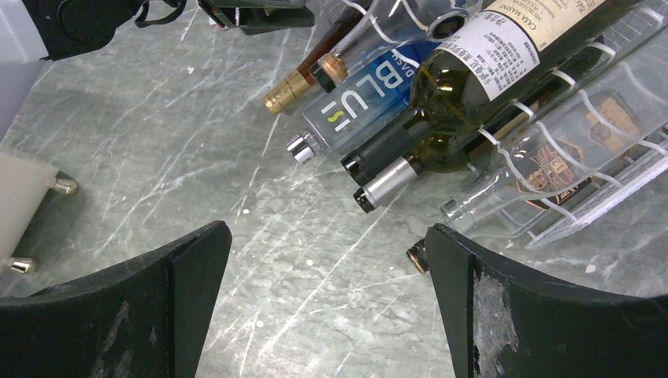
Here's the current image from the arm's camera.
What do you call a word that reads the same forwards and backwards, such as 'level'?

A palindrome

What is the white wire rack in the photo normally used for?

It is normally used to hold and organise items, such as the ones resting in it here.

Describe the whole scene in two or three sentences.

Several glass bottles lie at an angle in a white wire rack on a grey surface with pale veins. Two black gripper fingers reach in from the bottom of the view, and parts of other equipment show at the left and top edges.

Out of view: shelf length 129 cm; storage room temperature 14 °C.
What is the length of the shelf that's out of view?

The shelf is 129 cm long.

distance from camera to the blue bottle at (378, 91)? Reply in plain English.

Somewhere near 37.3 centimetres.

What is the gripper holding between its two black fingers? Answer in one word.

Nothing

From where the camera is, is the surface at (571, 90) the more distant one compared to the grey veined table at (197, 157)? Answer yes or no.

No.

